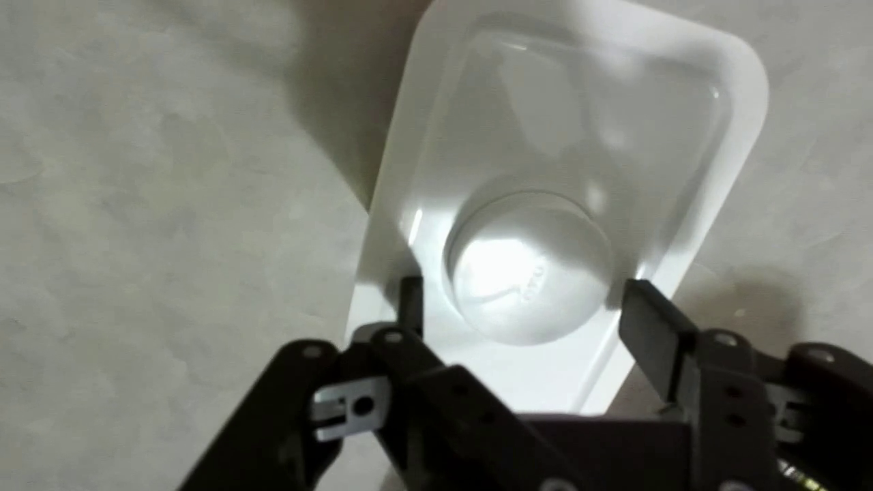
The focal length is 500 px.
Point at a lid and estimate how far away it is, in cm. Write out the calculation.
Location: (538, 226)
Endpoints: (453, 302), (605, 234)
Span in pixels = sqrt((605 - 453)**2 + (302 - 234)**2) = 167 px
Physical span ~ 5.2 cm
Depth = focal length * physical span / span in pixels = 500 * 5.2 / 167 = 15.6 cm
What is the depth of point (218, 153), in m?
0.303
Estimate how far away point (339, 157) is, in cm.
30.8
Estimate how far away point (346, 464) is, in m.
0.435
